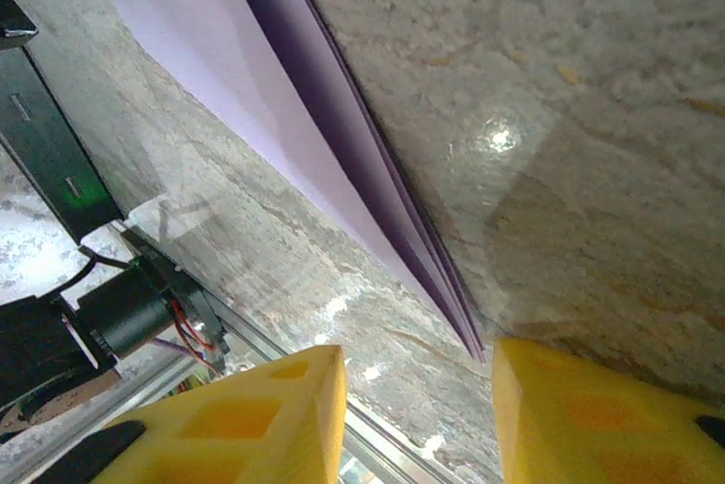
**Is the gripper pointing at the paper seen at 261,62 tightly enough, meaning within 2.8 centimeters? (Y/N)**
N

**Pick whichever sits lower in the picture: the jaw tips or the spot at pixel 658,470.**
the spot at pixel 658,470

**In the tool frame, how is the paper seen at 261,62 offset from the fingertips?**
3.1 centimeters to the left / 5.0 centimeters up / 3.0 centimeters forward

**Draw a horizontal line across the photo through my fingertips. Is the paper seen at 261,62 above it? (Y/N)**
Y

